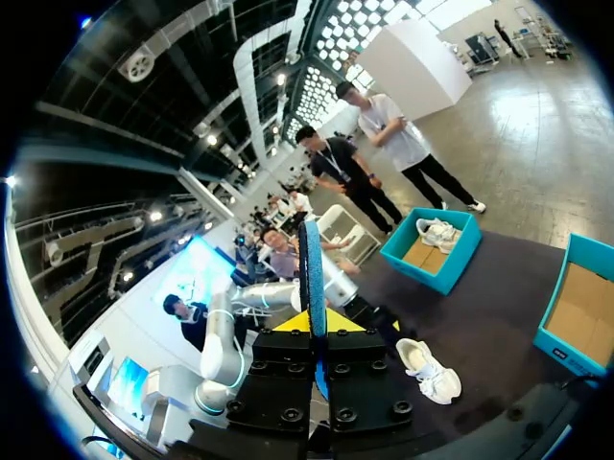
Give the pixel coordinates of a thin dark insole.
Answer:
[313, 277]

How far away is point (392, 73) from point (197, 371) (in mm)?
7969

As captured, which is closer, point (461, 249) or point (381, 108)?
point (461, 249)

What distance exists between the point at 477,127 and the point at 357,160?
2700 mm

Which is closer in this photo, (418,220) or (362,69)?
(418,220)

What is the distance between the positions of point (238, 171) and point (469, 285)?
7186mm

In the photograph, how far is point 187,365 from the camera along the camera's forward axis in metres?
2.163

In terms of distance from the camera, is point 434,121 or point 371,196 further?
point 434,121

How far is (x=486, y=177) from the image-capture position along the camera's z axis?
5.635 ft

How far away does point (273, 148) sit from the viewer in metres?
6.498

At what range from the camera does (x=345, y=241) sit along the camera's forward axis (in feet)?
7.775

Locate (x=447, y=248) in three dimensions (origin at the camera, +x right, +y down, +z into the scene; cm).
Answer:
(53.4, 5.5, 72.9)

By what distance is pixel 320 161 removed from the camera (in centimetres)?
191.9

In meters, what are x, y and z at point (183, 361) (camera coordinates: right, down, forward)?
(-2.142, 1.980, 2.153)

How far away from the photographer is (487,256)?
577 millimetres

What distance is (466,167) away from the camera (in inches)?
83.79

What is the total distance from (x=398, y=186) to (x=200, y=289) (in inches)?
135.18

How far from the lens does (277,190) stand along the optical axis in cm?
654.6
